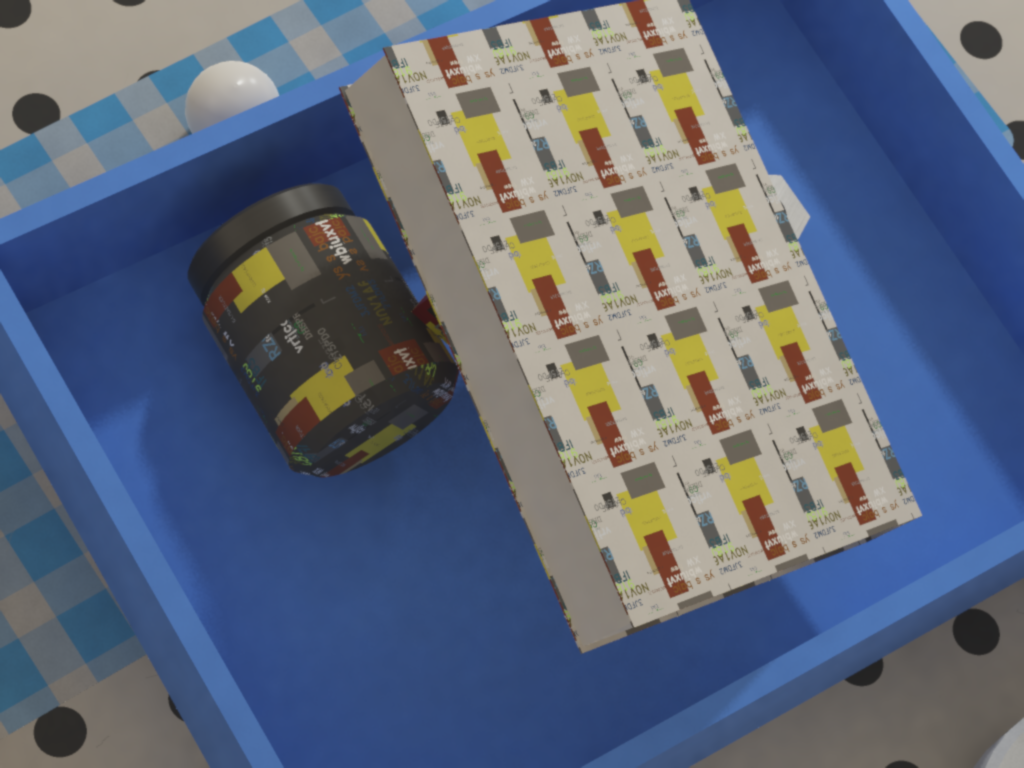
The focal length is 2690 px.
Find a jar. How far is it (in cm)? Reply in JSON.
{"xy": [320, 330], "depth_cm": 102.1}
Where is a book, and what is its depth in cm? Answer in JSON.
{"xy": [627, 309], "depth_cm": 99.3}
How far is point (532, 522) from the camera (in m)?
0.973
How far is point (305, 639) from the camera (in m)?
1.050
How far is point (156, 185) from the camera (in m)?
1.048
